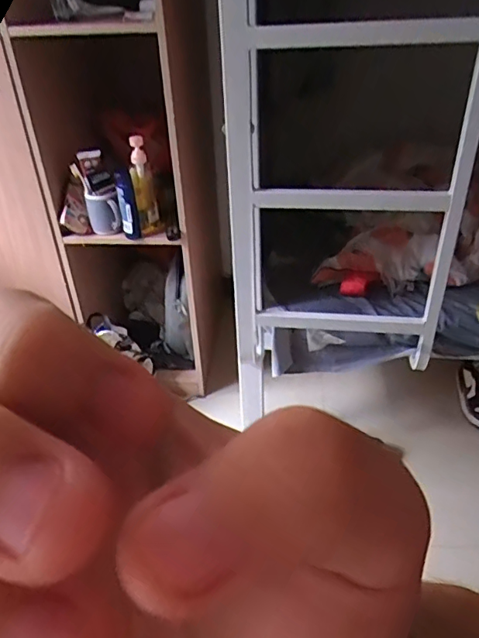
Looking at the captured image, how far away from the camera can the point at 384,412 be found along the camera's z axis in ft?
5.11

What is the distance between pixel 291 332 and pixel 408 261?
361 millimetres

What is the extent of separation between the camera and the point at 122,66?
150.7cm

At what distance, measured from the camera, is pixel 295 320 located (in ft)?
3.67

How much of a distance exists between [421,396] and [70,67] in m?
1.36

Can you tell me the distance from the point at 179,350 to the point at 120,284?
340mm

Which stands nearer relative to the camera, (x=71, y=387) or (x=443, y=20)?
(x=71, y=387)

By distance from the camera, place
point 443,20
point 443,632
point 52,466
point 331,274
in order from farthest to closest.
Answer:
point 331,274
point 443,20
point 443,632
point 52,466

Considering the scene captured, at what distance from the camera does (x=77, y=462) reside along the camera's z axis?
0.07 metres

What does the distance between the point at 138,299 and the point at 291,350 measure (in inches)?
35.70

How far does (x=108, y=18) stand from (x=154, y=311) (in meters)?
0.92

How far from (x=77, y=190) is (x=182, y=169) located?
30.0cm

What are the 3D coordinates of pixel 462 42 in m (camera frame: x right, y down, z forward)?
(0.304, -0.377, 0.698)

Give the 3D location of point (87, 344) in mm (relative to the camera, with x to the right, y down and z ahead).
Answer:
(-24, 4, 82)

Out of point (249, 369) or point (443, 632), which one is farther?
point (249, 369)

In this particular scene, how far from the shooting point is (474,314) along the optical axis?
3.857 feet

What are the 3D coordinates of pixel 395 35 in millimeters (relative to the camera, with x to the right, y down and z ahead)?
(222, -403, 726)

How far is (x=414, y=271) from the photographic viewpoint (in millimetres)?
1282

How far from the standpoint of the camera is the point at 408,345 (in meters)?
1.18

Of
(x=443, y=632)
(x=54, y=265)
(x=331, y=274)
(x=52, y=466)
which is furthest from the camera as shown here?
(x=54, y=265)

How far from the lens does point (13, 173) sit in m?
1.29

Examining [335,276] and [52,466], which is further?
[335,276]

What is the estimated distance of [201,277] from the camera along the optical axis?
1.43 meters
